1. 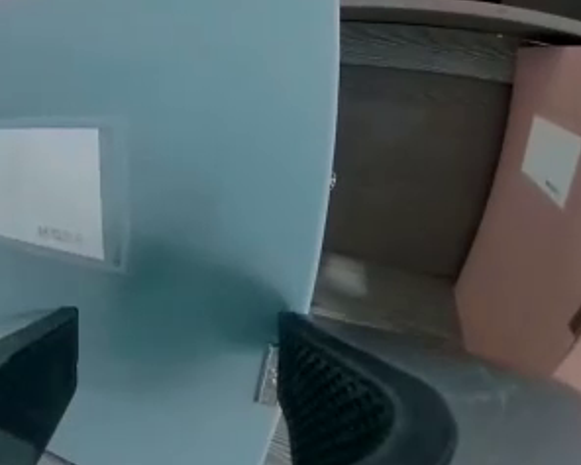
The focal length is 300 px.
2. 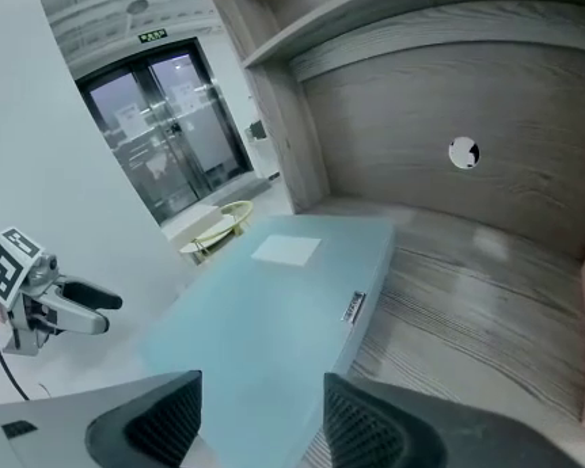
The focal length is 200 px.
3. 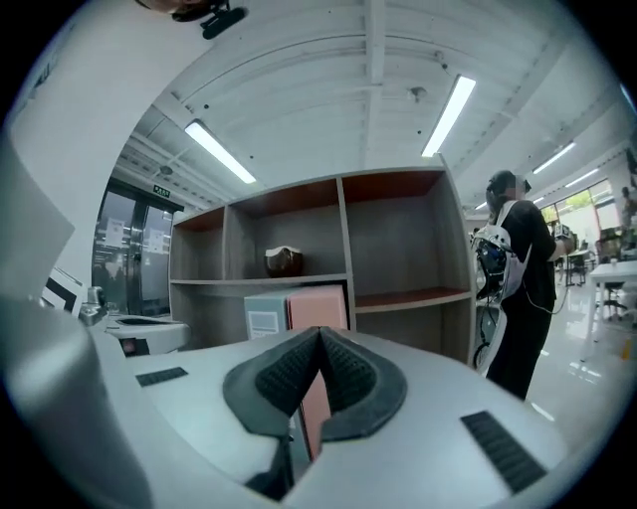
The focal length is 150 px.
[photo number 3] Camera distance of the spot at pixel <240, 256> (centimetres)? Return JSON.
{"value_cm": 42.0}
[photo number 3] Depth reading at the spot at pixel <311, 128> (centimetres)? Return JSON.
{"value_cm": 177.3}
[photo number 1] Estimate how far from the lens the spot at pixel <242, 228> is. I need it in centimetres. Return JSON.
{"value_cm": 9.8}
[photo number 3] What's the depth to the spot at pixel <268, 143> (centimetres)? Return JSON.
{"value_cm": 196.3}
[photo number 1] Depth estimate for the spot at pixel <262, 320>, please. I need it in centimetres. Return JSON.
{"value_cm": 10.8}
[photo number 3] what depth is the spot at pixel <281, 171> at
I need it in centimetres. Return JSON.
{"value_cm": 268.9}
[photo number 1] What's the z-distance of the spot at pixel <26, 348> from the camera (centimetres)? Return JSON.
{"value_cm": 5.2}
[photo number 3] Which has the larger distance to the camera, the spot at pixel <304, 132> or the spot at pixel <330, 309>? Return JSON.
{"value": "spot at pixel <304, 132>"}
